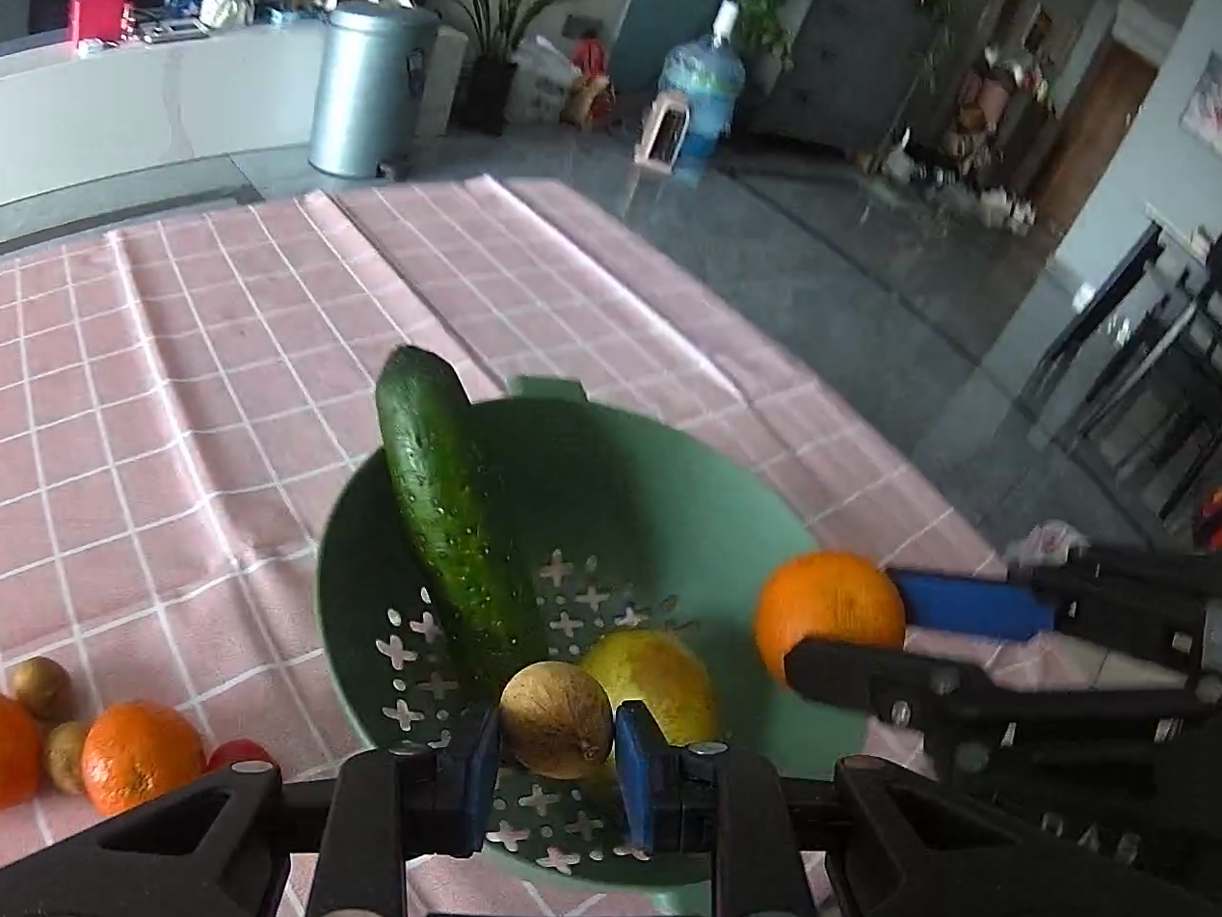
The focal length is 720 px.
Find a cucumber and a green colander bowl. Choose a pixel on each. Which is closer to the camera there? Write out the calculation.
Cucumber: at (445, 485), depth ~ 23.1 cm
Green colander bowl: at (633, 525), depth ~ 32.5 cm
Compare the depths: 23.1 < 32.5
Closer to the camera: cucumber
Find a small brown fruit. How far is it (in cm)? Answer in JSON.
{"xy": [39, 681], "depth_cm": 20.9}
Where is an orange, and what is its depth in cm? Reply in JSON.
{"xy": [820, 594], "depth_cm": 18.3}
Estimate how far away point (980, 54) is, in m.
3.33
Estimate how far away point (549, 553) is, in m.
0.33
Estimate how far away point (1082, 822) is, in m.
0.10
